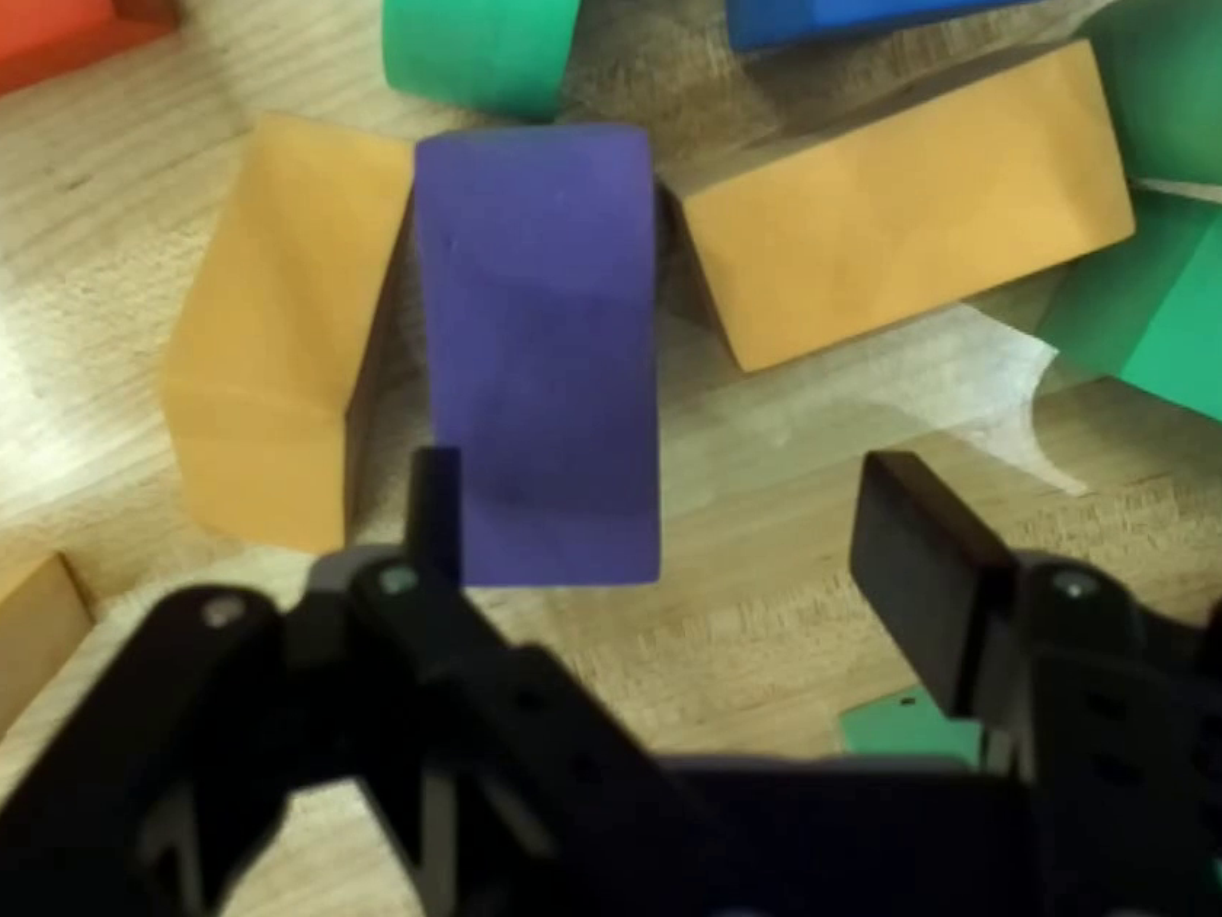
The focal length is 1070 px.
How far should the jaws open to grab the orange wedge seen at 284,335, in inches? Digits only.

1.5

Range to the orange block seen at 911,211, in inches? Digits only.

7.9

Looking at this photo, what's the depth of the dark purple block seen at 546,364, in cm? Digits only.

18.3

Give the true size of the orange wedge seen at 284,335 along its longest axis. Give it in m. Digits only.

0.099

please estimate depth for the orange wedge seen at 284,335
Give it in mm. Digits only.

216

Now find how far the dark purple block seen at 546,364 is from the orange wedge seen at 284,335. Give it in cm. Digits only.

6.1

